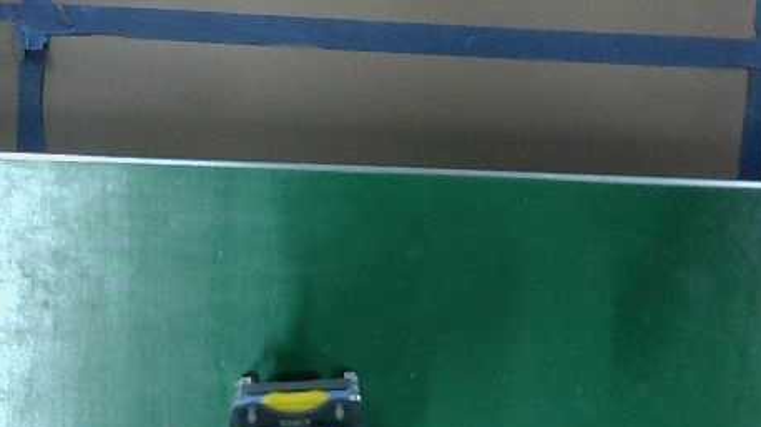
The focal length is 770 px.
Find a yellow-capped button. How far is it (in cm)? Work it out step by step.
Location: (301, 402)
Opposite edges: (261, 402), (326, 402)
Size in the image = 326 − 261 = 65 px
Physical size ≈ 1.5 cm
Distance from the camera = focal length × physical size ÷ size in the image = 770 × 1.5 ÷ 65 = 17.8 cm
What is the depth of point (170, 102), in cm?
25.8
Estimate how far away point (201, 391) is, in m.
0.199
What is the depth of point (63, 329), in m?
0.197
